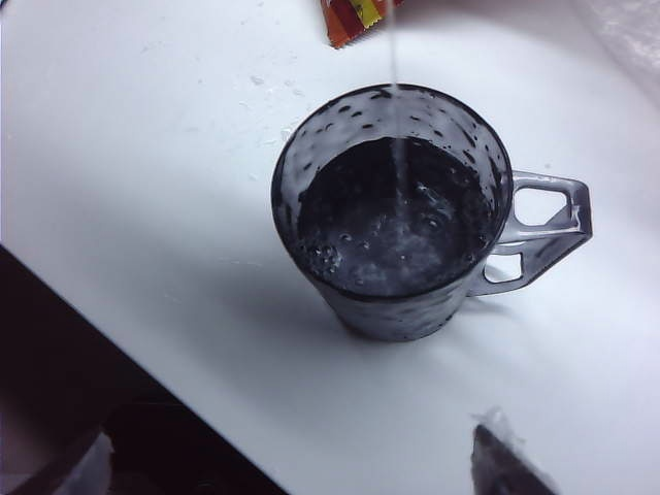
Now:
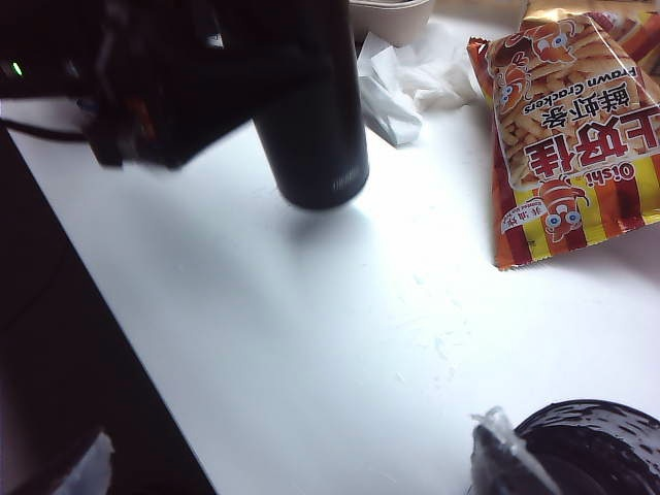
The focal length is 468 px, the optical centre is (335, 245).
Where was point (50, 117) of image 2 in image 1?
out of view
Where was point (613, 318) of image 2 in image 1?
[448, 63]
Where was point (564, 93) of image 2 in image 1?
out of view
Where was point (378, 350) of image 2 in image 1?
[228, 158]
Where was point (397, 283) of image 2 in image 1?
[236, 90]
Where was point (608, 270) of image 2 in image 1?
[442, 19]
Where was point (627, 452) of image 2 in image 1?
[431, 149]
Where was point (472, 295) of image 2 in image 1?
[312, 80]
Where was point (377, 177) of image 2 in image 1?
out of view
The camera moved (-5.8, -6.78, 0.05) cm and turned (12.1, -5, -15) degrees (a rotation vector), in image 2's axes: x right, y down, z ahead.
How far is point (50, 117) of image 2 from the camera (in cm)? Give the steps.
Match in image 1: out of view, so can't triangulate
Depth ≈ 45.0 cm
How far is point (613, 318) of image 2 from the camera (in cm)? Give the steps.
Match in image 1: (448, 63)
Lens distortion: small
Corrected for the turn = (448, 63) rotated by (-12.1, 5, 15) degrees = (515, 204)
Disparity in y = 204 − 318 = -114 px
Pixels from centre = 204 − 245 = -41 px
Depth = (focal length × move down − pixels from centre × move ahead) ÷ disparity = (468 × (-6.78) − (-41) × 0.05) ÷ (-114) = (-3173.04 − (-2.05)) ÷ (-114) = -3170.99 ÷ (-114) = 27.8 cm
